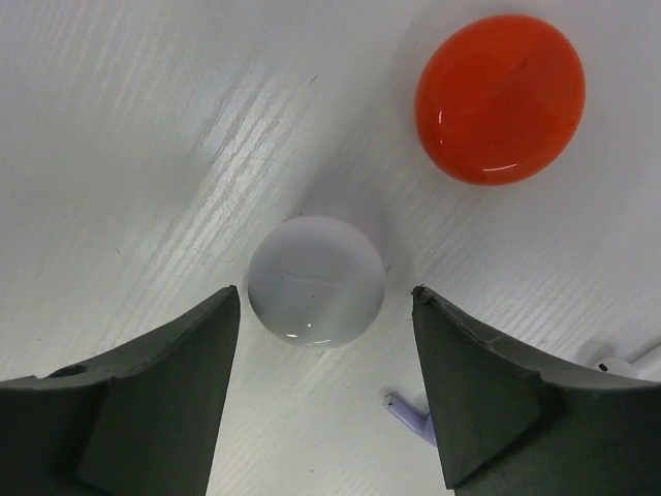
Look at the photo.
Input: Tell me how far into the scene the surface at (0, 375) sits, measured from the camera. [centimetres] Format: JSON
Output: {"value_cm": 17.9}
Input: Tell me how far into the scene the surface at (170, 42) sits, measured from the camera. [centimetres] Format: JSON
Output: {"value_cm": 13.4}
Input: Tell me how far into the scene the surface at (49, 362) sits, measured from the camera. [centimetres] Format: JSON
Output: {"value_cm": 17.6}
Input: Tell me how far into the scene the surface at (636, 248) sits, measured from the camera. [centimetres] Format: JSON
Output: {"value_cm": 14.4}
